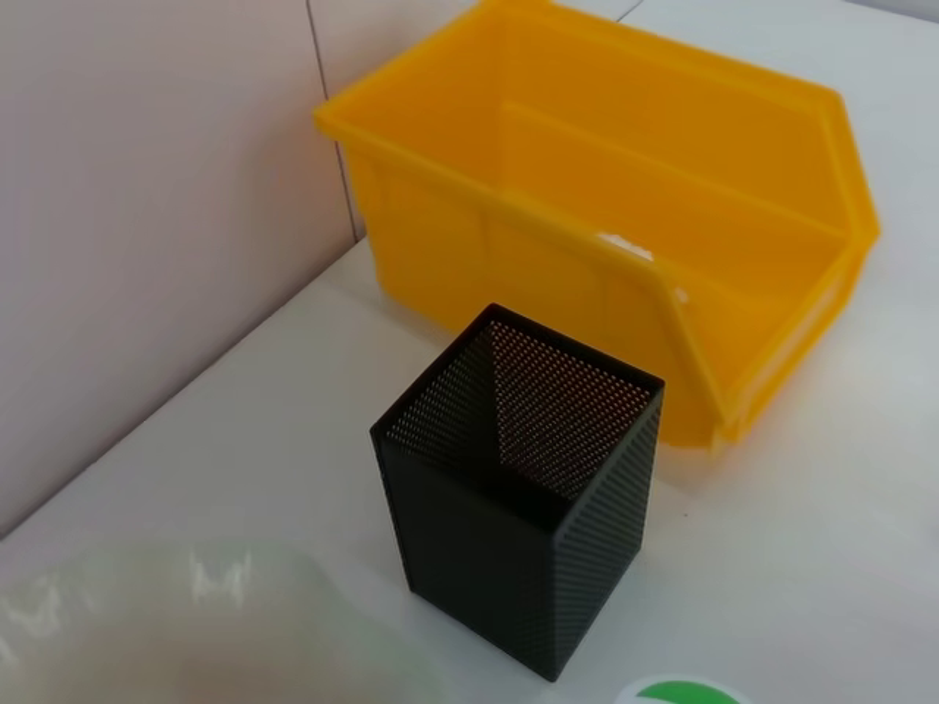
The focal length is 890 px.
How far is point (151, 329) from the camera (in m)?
0.43
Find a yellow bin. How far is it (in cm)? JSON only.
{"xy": [631, 192], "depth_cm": 47.3}
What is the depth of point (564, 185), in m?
0.50
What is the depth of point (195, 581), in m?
0.35
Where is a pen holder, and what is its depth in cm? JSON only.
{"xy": [521, 475], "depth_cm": 39.5}
